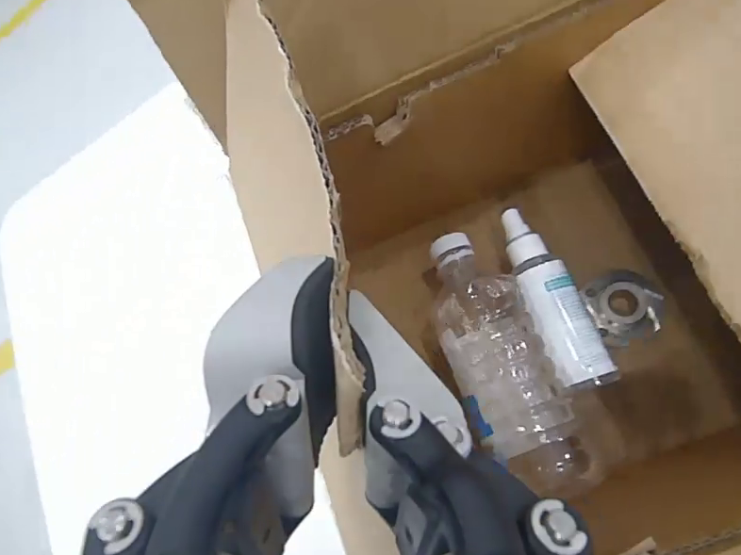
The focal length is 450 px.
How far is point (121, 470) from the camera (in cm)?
44.8
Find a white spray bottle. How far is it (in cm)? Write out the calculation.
Position in the image: (553, 303)
Edge pixels: (528, 310), (576, 286)
Apparent size = sqrt((576 - 528)^2 + (310 - 286)^2) = 54 px
Real size ≈ 3.6 cm
Distance from the camera = focal length * real size / apparent size = 450 * 3.6 / 54 = 30.0 cm
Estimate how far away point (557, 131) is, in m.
0.32
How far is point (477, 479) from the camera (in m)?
0.08
